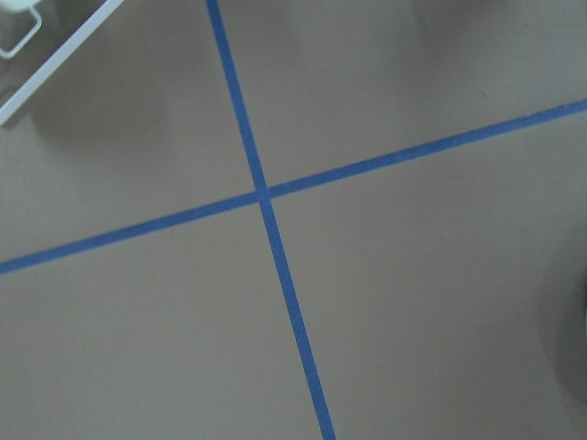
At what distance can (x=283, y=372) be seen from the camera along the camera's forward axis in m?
0.383

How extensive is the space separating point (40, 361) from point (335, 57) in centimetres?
36.0

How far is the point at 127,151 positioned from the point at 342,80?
0.645ft

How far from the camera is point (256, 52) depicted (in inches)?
16.13

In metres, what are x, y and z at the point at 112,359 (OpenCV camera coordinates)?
(-0.149, 0.115, 0.385)

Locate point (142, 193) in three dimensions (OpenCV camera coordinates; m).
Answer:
(-0.129, -0.022, 0.398)

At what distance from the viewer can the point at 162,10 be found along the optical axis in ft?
1.356

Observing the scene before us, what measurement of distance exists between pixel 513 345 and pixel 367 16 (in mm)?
306

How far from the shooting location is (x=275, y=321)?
387 millimetres

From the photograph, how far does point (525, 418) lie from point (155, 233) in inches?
13.35

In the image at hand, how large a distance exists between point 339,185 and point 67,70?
261mm

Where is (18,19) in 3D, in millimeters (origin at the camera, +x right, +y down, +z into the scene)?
(-244, -178, 407)

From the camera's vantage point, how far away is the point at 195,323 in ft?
1.271

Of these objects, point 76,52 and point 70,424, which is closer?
point 70,424

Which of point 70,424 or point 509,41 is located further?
point 509,41

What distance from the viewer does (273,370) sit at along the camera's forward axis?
0.383m

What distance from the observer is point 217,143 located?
1.319ft

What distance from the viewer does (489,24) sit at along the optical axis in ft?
1.348

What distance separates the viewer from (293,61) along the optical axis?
409 millimetres

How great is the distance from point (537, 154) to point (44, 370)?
17.78 inches
